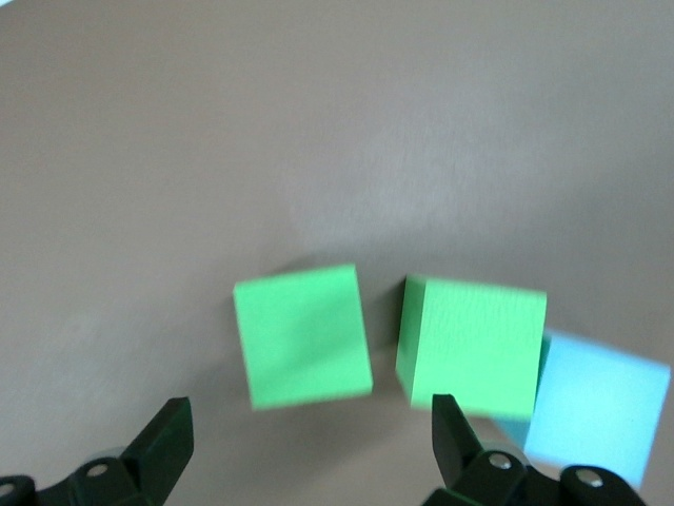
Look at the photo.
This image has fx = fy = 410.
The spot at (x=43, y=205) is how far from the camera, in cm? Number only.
25.7
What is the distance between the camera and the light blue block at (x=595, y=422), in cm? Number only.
20.1
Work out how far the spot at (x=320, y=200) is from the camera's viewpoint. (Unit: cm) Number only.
25.6
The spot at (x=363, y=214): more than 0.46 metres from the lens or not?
Nope.
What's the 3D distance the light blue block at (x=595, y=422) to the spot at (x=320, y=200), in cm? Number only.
19.0
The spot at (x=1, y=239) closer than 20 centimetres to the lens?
Nope.
